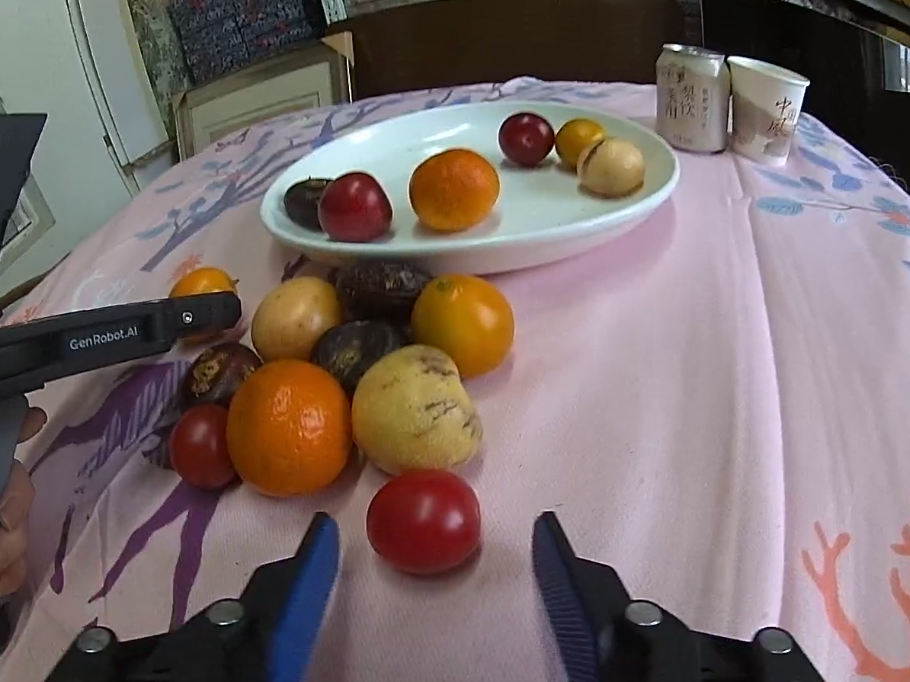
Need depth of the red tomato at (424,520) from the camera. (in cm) Estimated at 12.1 centimeters.
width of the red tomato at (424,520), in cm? Probably around 3.2 centimeters.
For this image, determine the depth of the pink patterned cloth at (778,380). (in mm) Its depth is about 149 millimeters.
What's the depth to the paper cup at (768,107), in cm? Estimated at 24.3 centimeters.
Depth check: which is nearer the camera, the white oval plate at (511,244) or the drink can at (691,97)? The white oval plate, it seems.
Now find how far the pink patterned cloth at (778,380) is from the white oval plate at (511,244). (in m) About 0.121 meters.
